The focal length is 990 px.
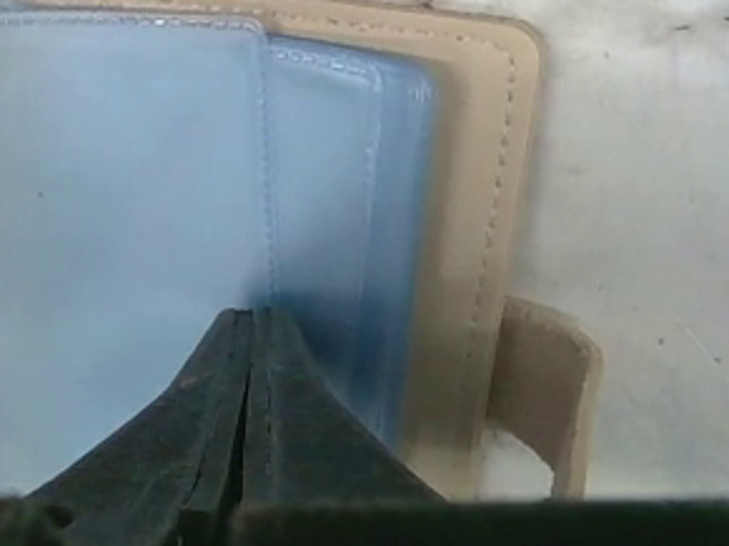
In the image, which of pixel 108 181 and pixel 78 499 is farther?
pixel 108 181

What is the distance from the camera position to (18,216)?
0.495ft

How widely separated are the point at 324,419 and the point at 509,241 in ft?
0.164

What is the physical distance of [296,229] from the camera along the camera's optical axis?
141 millimetres

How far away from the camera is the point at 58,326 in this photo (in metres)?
0.158

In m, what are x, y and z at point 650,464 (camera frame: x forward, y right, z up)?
(0.154, 0.043, -0.029)

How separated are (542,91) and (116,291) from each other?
0.235 ft

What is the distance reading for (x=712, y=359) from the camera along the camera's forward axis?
144 mm

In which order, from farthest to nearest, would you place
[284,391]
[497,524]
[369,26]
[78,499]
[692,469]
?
1. [692,469]
2. [369,26]
3. [284,391]
4. [78,499]
5. [497,524]

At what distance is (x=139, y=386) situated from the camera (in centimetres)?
16.0

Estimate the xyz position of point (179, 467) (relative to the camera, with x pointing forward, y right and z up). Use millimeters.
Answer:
(87, -16, -17)

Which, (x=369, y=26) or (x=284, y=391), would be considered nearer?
(x=284, y=391)

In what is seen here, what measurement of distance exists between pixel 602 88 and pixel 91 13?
0.236 ft

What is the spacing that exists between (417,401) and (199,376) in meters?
0.048

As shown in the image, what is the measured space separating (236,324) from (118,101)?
0.121 feet

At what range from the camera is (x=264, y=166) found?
0.455ft

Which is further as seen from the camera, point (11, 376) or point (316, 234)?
point (11, 376)

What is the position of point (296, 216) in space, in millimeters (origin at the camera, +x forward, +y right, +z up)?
(141, -10, 8)

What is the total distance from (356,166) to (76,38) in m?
0.045

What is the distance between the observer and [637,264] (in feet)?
0.458

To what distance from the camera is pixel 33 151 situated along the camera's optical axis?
14.6cm

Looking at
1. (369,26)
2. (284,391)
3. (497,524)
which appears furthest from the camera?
(369,26)

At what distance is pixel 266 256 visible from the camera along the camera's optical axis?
0.474 feet
